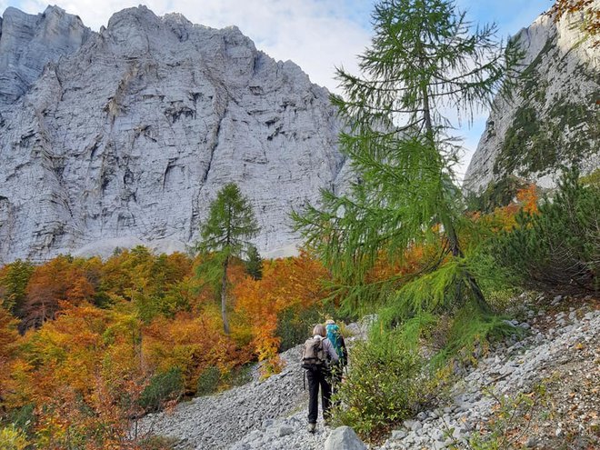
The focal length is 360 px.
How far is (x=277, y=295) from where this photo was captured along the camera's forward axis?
18.1 metres

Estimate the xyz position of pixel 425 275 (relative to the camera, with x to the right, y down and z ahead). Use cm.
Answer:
(219, 89, 632)

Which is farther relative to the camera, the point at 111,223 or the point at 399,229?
the point at 111,223

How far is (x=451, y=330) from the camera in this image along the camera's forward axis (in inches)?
259

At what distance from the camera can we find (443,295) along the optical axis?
5863mm

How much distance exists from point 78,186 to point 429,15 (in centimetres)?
8482

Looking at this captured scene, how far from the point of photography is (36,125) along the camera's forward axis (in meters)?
77.4

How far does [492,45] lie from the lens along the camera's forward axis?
22.7 ft

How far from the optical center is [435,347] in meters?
6.94

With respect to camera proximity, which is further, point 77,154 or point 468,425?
point 77,154

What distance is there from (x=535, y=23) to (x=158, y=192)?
85.5 metres

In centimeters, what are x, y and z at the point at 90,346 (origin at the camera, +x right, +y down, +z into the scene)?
(-874, 508, 1514)

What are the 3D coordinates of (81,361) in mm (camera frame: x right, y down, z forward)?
(-8223, 5129, 13656)

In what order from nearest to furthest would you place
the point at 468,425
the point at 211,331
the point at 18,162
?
the point at 468,425 → the point at 211,331 → the point at 18,162

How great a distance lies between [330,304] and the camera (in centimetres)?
1439

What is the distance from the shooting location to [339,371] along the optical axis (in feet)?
18.7

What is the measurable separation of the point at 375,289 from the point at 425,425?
2.96 meters

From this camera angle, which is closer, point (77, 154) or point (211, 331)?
point (211, 331)

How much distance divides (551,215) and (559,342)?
249cm

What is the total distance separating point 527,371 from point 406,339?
1.69 m

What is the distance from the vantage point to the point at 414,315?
6.84 m

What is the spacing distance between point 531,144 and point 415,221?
195ft

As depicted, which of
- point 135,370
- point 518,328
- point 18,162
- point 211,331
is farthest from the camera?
point 18,162
